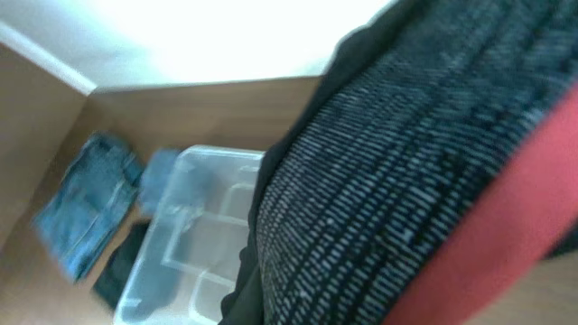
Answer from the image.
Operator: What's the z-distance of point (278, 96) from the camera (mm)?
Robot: ~645 millimetres
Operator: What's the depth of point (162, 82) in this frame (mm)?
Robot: ~837 millimetres
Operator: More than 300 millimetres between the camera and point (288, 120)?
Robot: yes
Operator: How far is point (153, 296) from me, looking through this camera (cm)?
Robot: ~45.5 centimetres
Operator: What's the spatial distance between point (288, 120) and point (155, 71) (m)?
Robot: ~0.436 metres
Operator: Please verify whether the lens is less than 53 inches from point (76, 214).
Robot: yes
